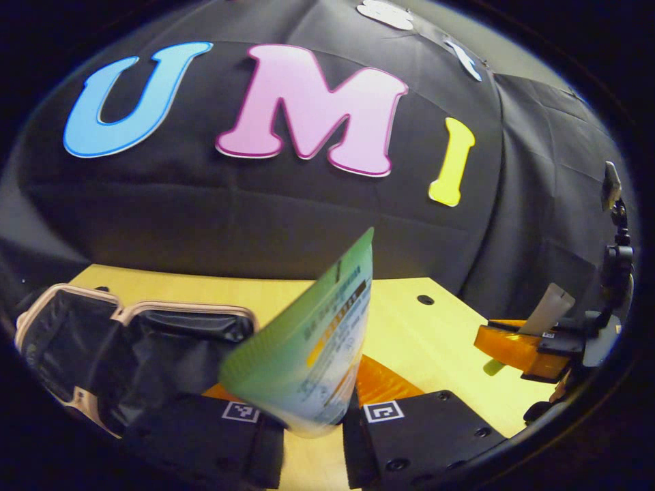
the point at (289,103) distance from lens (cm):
31.6
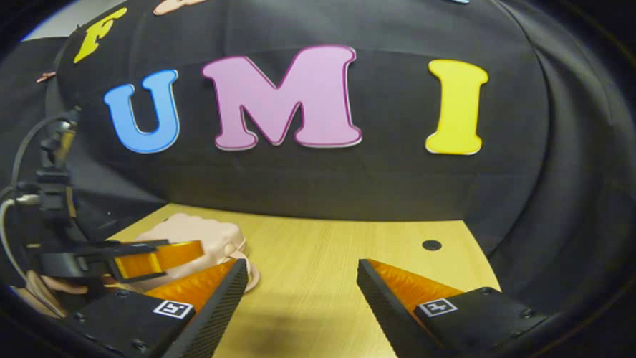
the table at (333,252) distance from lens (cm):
55.9
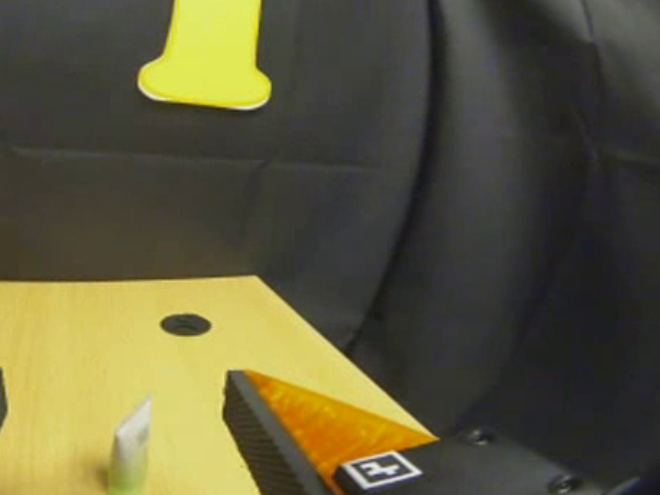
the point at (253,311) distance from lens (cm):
54.3
